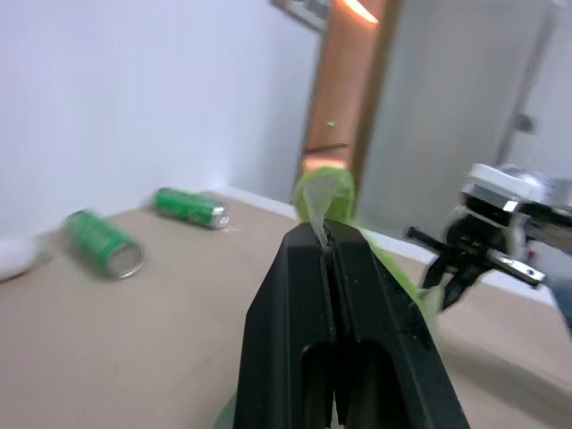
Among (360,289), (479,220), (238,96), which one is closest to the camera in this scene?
(360,289)

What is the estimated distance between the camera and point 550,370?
0.416 meters

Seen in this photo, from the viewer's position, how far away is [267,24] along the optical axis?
869 mm

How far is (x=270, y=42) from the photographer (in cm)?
89.7

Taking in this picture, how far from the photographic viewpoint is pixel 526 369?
411mm

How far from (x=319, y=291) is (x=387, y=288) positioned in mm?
13

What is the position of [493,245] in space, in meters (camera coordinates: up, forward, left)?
(-0.026, 0.295, -0.175)

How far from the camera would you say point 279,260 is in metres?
0.072

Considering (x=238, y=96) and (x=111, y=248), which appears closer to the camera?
(x=111, y=248)

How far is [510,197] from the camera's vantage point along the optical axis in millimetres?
262

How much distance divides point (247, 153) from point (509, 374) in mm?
747

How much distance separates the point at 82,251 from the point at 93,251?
0.026 meters

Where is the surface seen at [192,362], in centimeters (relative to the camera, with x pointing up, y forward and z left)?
(-14.5, 34.1, 9.1)

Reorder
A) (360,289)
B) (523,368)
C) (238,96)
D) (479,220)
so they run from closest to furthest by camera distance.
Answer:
(360,289) < (479,220) < (523,368) < (238,96)

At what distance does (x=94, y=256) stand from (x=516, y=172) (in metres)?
0.467

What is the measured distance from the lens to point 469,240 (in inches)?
11.96

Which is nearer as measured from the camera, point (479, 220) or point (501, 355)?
point (479, 220)

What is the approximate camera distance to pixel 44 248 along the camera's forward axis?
50.1cm

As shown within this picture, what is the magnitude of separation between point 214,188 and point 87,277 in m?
0.454

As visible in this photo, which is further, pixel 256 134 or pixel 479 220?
pixel 256 134

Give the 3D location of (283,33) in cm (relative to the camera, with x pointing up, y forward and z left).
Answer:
(48.3, 93.8, 0.6)

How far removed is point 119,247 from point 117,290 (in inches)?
2.16

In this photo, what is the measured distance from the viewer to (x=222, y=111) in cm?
81.9
